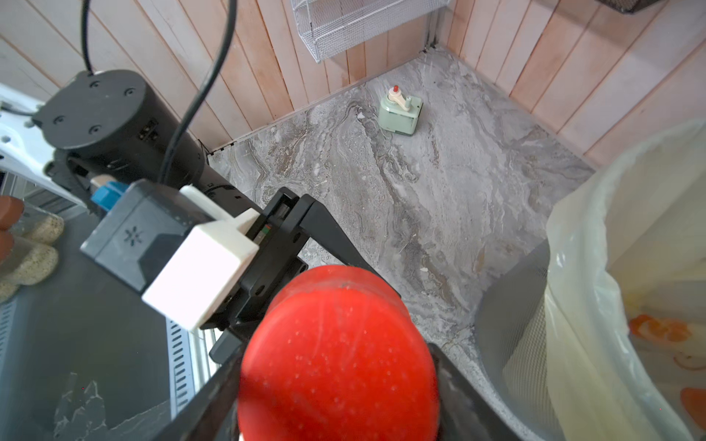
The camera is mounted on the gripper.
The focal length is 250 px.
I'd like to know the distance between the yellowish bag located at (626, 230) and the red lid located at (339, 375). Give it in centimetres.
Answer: Roughly 30.2 cm.
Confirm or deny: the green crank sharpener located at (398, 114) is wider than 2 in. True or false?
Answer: True
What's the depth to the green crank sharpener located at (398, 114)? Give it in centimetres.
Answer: Roughly 52.2 cm from the viewpoint.
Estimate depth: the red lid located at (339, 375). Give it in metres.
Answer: Roughly 0.073 m from the viewpoint.
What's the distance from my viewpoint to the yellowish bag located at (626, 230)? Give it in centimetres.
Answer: The depth is 22.3 cm.
